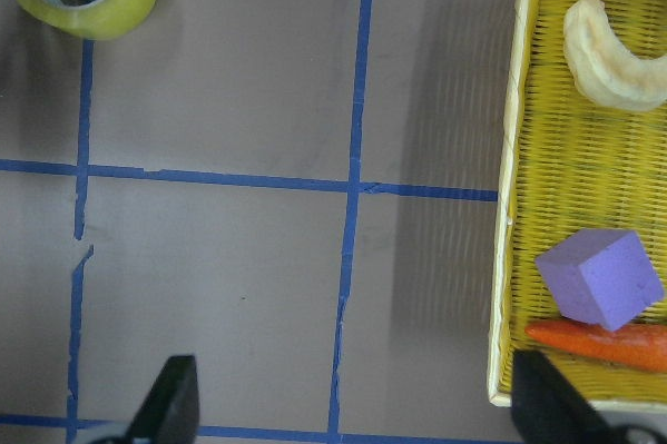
Aligning the TCP with the tape near column 121, row 9 requires a shift to the left.
To aim directly at the tape near column 121, row 9, the end effector must shift, in its own camera frame, up.
